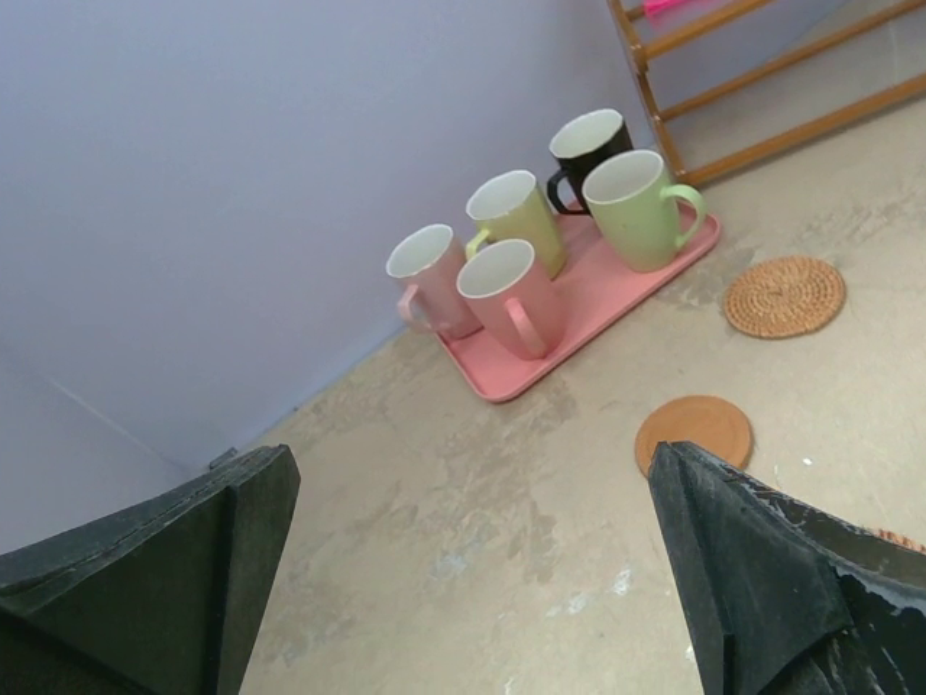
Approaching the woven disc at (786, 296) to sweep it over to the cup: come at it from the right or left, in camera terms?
Right
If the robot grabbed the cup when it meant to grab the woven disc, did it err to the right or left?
Left
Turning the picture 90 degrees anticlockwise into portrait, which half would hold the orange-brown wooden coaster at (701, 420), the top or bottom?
Top
